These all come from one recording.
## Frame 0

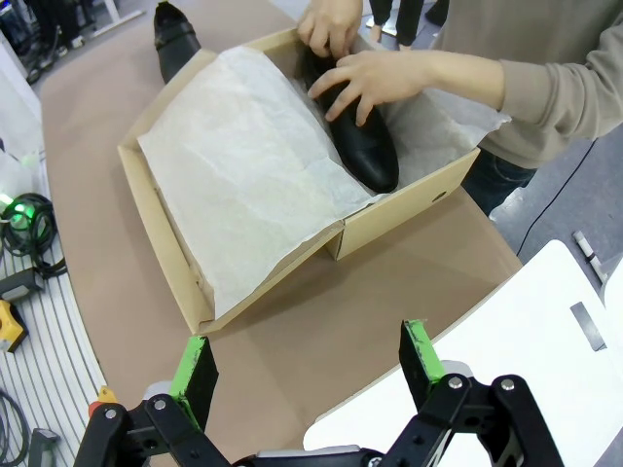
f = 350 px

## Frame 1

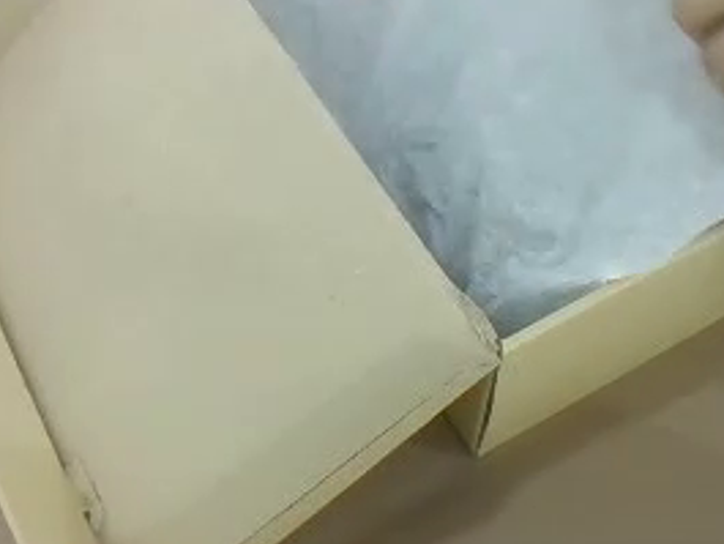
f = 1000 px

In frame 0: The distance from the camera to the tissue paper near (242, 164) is 41.1 cm.
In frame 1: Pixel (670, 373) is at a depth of 45.7 cm.
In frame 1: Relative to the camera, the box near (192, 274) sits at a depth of 43.9 cm.
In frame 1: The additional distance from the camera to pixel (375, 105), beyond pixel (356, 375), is 7.8 cm.
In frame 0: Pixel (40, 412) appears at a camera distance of 51.6 cm.
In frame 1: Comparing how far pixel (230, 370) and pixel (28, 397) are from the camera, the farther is pixel (28, 397).
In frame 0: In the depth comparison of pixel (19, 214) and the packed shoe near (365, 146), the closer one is the packed shoe near (365, 146).
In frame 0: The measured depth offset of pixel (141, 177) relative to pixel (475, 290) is 9.5 cm.
